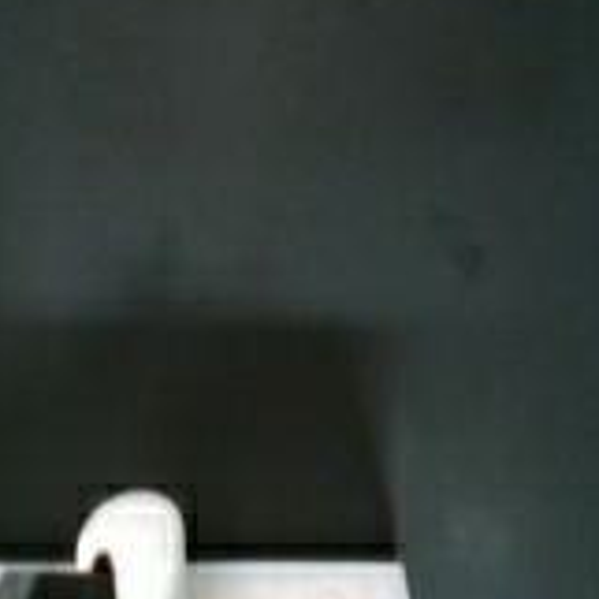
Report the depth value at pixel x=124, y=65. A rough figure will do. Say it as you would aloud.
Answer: Twelve centimetres.
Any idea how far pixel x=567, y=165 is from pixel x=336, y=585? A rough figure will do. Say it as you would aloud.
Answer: Seven centimetres.
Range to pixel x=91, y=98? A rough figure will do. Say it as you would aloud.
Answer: Twelve centimetres.
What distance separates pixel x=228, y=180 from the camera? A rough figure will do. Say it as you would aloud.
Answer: Thirteen centimetres.
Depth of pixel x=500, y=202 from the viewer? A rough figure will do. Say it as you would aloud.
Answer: Thirteen centimetres.
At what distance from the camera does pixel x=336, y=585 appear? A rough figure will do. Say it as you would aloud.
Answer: Thirteen centimetres.
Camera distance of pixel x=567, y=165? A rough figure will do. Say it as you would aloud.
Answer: Thirteen centimetres.
